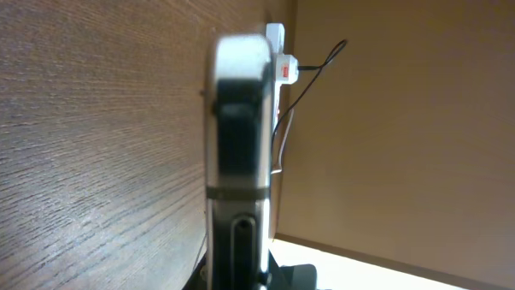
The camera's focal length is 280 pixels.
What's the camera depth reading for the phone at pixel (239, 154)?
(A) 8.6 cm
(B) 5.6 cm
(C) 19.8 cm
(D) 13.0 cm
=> B
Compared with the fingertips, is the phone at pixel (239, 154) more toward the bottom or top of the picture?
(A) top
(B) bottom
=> A
